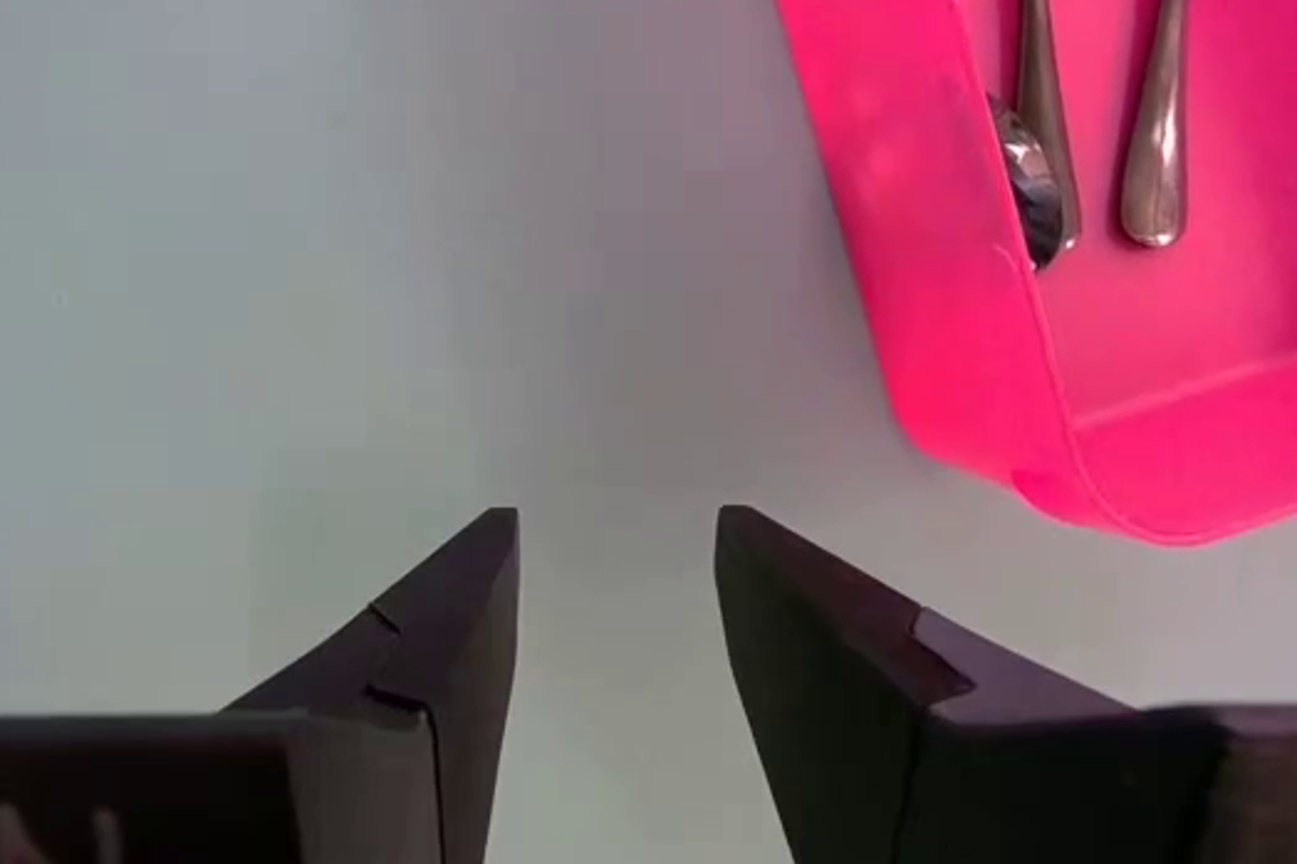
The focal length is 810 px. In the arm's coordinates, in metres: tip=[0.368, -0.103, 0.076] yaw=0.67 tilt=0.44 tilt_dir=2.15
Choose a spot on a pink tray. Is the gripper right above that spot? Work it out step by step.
Pink tray: pixel (1127, 382)
Where the gripper would land: (593, 526)
Offset right in the image ≈ 0.136 m
Offset up in the image ≈ 0.036 m
Image right, in the arm's axes = (cos(yaw), sin(yaw)) = (cos(0.67), sin(0.67)) = (0.784, 0.621)
Image up, in the arm's axes = (-sin(yaw), cos(yaw)) = (-0.621, 0.784)
Move = offset right × image right + offset up × image up = 0.136 × (0.784, 0.621) + 0.036 × (-0.621, 0.784) = (0.084, 0.113) m
Target = tip + move = (0.368, -0.103) + (0.084, 0.113) = (0.452, 0.010) m
Length of the move = √(0.084² + 0.113²) = 0.141 m
Lined up (within 0.02 m)? 0.141 ≥ 0.02, so no
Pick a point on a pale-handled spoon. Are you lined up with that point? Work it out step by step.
Pale-handled spoon: pixel (1154, 159)
Where the gripper would land: (593, 526)
Offset right in the image ≈ 0.140 m
Offset up in the image ≈ 0.092 m
Image right, in the arm's axes = (cos(yaw), sin(yaw)) = (cos(0.67), sin(0.67)) = (0.784, 0.621)
Image up, in the arm's axes = (-sin(yaw), cos(yaw)) = (-0.621, 0.784)
Move = offset right × image right + offset up × image up = 0.140 × (0.784, 0.621) + 0.092 × (-0.621, 0.784) = (0.053, 0.159) m
Target = tip + move = (0.368, -0.103) + (0.053, 0.159) = (0.421, 0.056) m
Length of the move = √(0.053² + 0.159²) = 0.168 m
Lined up (within 0.02 m)? 0.168 ≥ 0.02, so no
